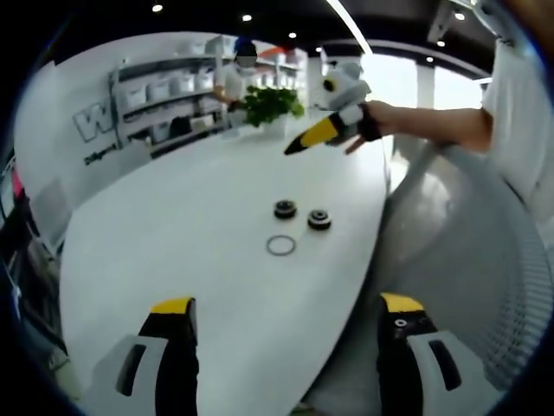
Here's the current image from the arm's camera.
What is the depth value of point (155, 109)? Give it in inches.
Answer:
72.2 in
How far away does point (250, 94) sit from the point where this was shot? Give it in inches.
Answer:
33.4 in
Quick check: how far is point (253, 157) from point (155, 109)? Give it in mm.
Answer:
2404 mm
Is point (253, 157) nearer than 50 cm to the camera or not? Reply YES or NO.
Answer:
NO
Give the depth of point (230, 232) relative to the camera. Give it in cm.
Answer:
32.0 cm
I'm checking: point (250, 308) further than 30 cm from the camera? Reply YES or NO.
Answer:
NO
